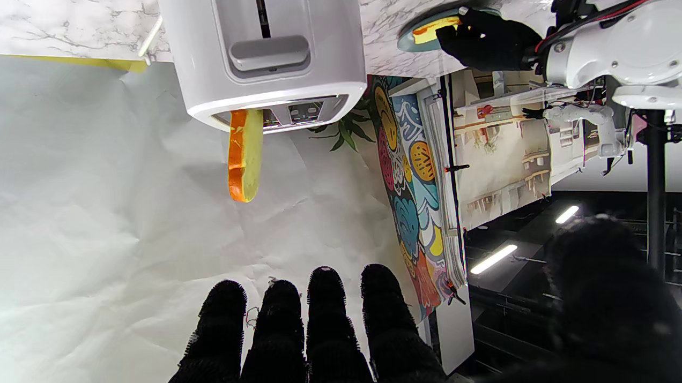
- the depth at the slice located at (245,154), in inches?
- 9.6 in.
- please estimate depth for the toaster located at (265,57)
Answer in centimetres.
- 16.9 cm.
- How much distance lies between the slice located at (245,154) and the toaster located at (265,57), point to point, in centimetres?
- 9.5 cm.
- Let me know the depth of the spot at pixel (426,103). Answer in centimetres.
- 139.8 cm.
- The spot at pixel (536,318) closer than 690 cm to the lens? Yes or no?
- Yes.
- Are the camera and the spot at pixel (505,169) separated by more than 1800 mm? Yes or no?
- Yes.
